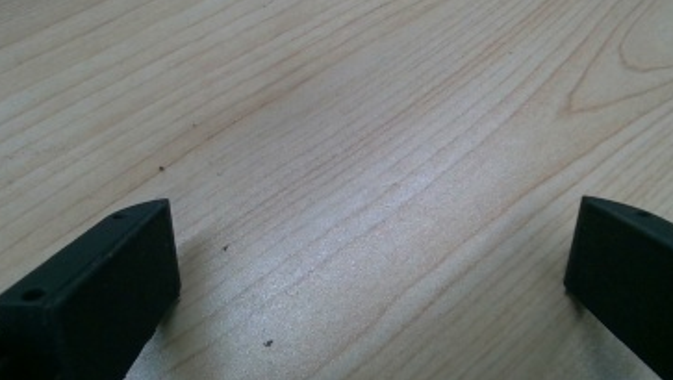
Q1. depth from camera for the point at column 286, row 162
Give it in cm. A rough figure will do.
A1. Approximately 11 centimetres.

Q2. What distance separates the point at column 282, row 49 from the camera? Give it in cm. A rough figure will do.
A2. Approximately 12 centimetres.

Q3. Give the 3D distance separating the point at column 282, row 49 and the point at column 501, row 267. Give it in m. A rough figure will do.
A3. Approximately 0.09 metres.

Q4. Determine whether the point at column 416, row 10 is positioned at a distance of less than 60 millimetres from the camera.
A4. No.

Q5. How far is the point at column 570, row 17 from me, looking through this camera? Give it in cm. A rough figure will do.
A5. Approximately 13 centimetres.

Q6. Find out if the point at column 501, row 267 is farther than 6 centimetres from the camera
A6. Yes.

